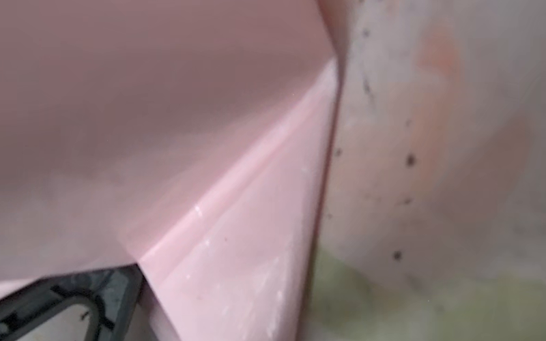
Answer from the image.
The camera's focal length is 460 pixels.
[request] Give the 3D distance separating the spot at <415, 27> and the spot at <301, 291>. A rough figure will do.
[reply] 5 centimetres.
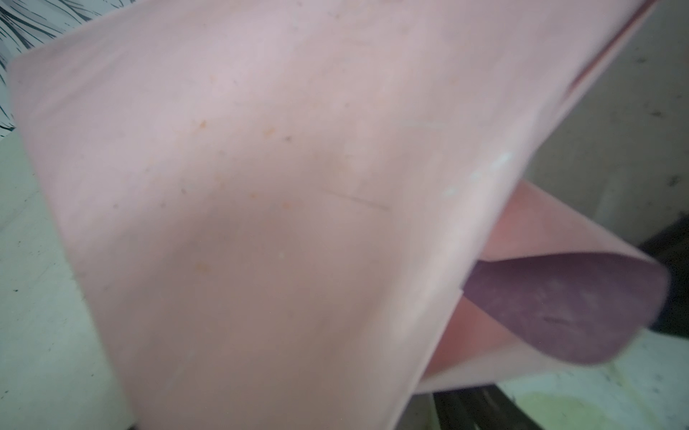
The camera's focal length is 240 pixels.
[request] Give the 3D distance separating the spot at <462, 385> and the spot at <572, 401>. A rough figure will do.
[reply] 5 centimetres.
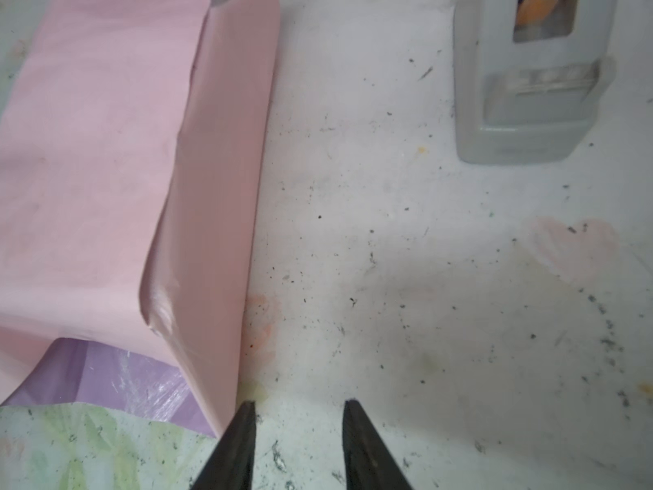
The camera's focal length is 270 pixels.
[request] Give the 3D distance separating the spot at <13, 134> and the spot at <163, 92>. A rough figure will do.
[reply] 10 centimetres.
